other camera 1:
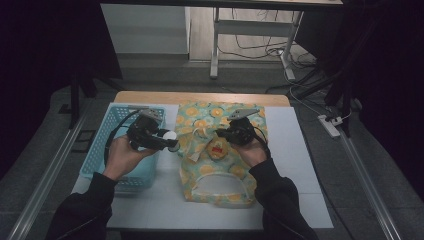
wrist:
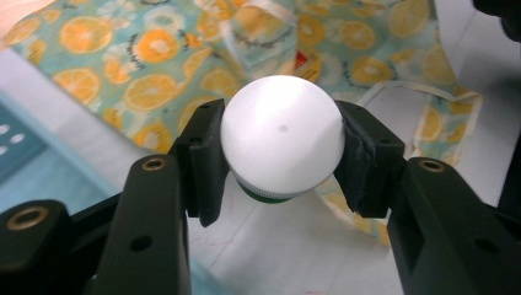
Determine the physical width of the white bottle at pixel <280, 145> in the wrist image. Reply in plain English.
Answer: In reality, the white bottle at pixel <280, 145> in the wrist image is 3.9 cm wide.
